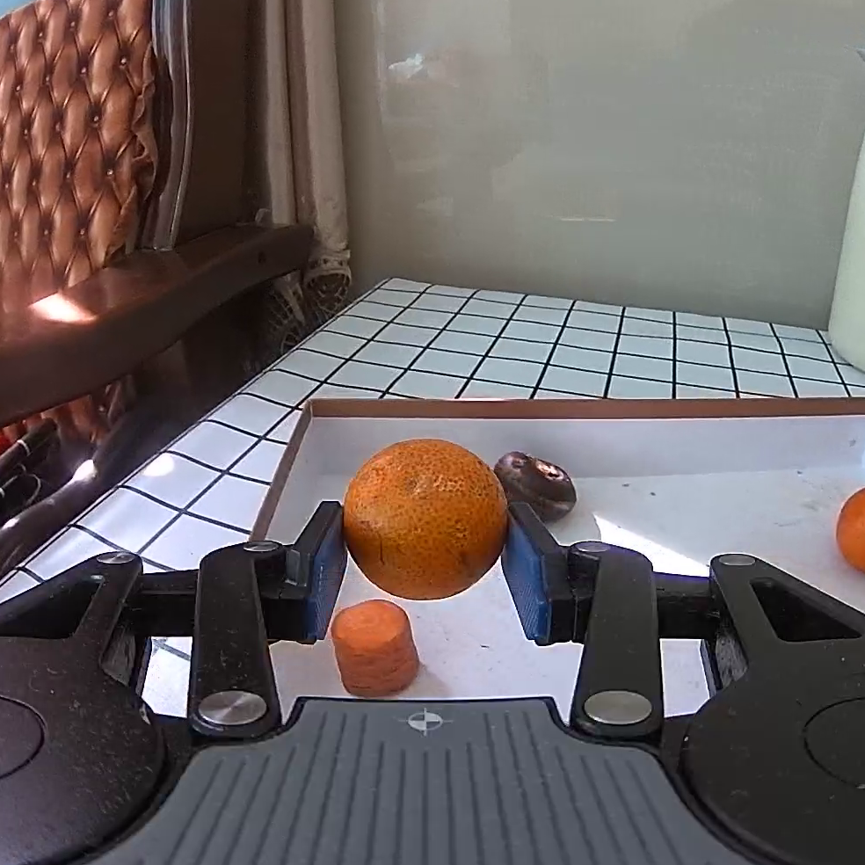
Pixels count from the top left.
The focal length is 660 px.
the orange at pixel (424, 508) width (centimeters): 3.5
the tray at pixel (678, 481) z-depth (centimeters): 32.9
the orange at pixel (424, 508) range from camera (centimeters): 13.3
